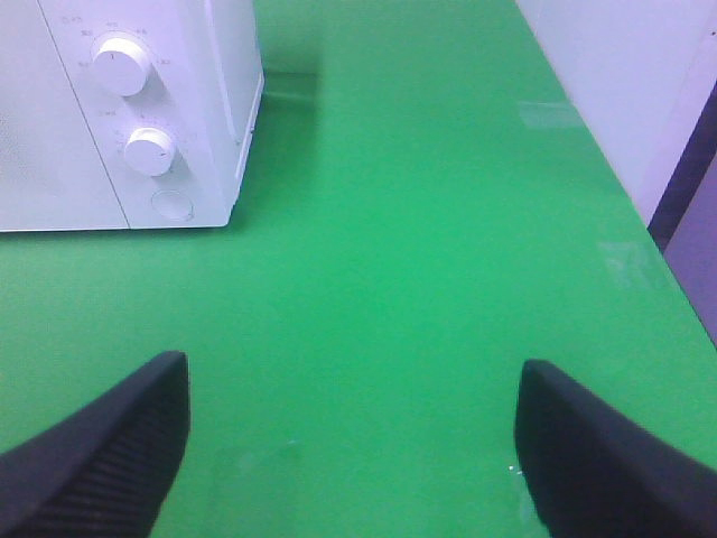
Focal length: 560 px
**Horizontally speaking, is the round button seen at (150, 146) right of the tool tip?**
No

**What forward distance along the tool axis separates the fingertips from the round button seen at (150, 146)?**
That'd be 34.4 centimeters.

